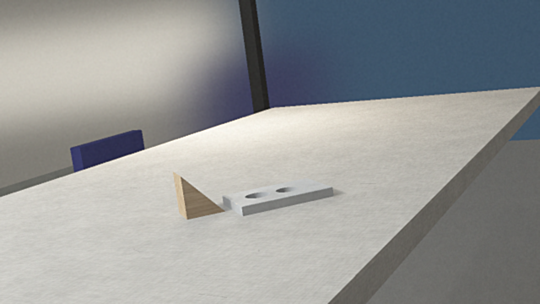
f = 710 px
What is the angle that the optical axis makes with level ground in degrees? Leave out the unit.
9
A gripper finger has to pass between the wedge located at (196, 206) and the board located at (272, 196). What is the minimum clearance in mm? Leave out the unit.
8
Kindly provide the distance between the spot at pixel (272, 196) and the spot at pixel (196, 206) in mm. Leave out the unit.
89
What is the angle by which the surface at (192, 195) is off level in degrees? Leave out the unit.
90
